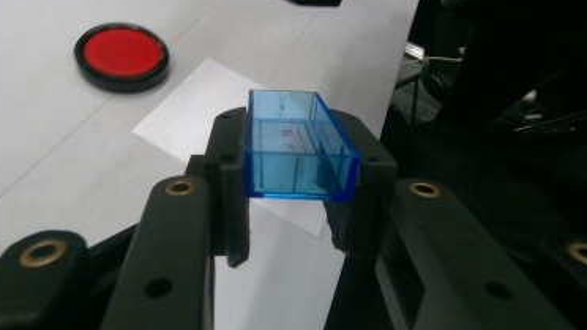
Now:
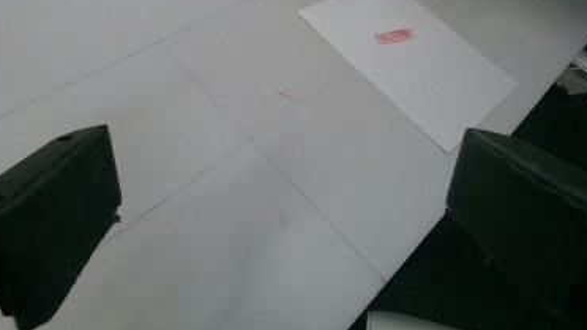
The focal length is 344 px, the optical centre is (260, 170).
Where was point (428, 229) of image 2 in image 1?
[322, 329]
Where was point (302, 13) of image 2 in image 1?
[136, 130]
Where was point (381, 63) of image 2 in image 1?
hidden
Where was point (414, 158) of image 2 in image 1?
[289, 255]
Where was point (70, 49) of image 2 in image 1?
out of view
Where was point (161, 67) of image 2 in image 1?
out of view
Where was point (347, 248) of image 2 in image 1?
out of view
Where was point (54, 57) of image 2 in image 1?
out of view
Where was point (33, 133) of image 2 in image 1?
out of view
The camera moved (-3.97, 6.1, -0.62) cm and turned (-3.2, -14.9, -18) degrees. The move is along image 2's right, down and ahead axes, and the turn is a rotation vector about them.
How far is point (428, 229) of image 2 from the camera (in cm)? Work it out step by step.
Match in image 1: (322, 329)
Lens distortion: small
Corrected for the turn = (322, 329) rotated by (3.2, 14.9, 18) degrees = (363, 342)
Disparity in y = 342 - 229 = 113 px
Pixels from centre = 342 - 170 = 172 px
Depth = (focal length * move down - pixels from centre * move ahead) / disparity = (344 * 6.1 - 172 * (-0.62)) / 113 = (2098.4 - (-106.64)) / 113 = 2205.04 / 113 = 19.5 cm
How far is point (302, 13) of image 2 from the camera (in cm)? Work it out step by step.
Match in image 1: (136, 130)
Lens distortion: small
Corrected for the turn = (136, 130) rotated by (3.2, 14.9, 18) degrees = (249, 92)
Disparity in y = 92 - 13 = 79 px
Pixels from centre = 92 - 170 = -78 px
Depth = (focal length * move down - pixels from centre * move ahead) / disparity = (344 * 6.1 - (-78) * (-0.62)) / 79 = (2098.4 - 48.36) / 79 = 2050.04 / 79 = 25.9 cm
